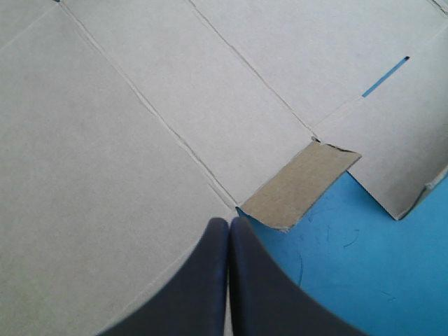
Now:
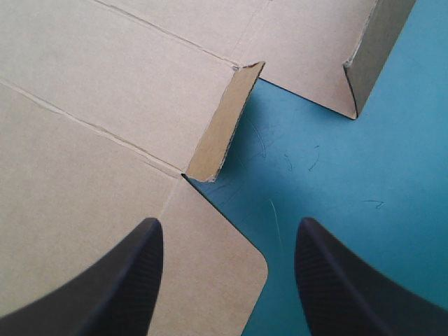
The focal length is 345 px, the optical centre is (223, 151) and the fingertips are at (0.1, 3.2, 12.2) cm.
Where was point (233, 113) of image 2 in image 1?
[317, 182]
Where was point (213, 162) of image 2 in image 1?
[286, 215]
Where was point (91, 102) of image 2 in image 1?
[184, 116]
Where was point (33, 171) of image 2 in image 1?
[111, 152]
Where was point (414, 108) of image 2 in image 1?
[446, 230]
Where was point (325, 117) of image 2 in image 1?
[372, 208]
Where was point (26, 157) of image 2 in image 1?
[110, 138]
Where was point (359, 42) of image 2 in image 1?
[444, 174]
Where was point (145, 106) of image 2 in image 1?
[227, 137]
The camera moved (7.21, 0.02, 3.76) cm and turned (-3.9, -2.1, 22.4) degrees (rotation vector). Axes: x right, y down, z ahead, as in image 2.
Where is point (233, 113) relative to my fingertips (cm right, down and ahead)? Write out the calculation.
Same point in image 1: (317, 182)
Lens distortion: small
Without the rotation = (317, 182) rotated by (3.9, 2.1, -22.4) degrees = (331, 118)
Parallax in x = 331 - 233 = 98 px
Pixels from centre = 331 - 223 = 108 px
Depth = (focal length * move right - pixels from centre * move ahead) / parallax = (345 * 7.21 - 108 * 3.76) / 98 = (2487.45 - 406.08) / 98 = 2081.37 / 98 = 21.2 cm
Right of the camera = (x - centre x) * depth / focal length = (233 - 223) * 21.2 / 345 = 0.6 cm
Down from the camera = (y - centre y) * depth / focal length = (113 - 151) * 21.2 / 345 = -2.3 cm
From the fingertips = (right, down, depth) - fingertips = (0.6, -2.3, 21.2) - (0.1, 3.2, 12.2) = (0.5, -5.5, 9.0) cm
Would closing now pinch that exact spot? no
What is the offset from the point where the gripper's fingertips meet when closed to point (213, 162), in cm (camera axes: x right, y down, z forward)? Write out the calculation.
Same point in image 1: (286, 215)
Lens distortion: small
Without the rotation = (286, 215) rotated by (3.9, 2.1, -22.4) degrees = (314, 161)
Parallax in x = 314 - 213 = 101 px
Pixels from centre = 314 - 223 = 91 px
Depth = (focal length * move right - pixels from centre * move ahead) / parallax = (345 * 7.21 - 91 * 3.76) / 101 = (2487.45 - 342.16) / 101 = 2145.29 / 101 = 21.2 cm
Right of the camera = (x - centre x) * depth / focal length = (213 - 223) * 21.2 / 345 = -0.6 cm
Down from the camera = (y - centre y) * depth / focal length = (162 - 151) * 21.2 / 345 = 0.7 cm
From the fingertips = (right, down, depth) - fingertips = (-0.6, 0.7, 21.2) - (0.1, 3.2, 12.2) = (-0.7, -2.5, 9.0) cm
Would closing now pinch that exact spot? no
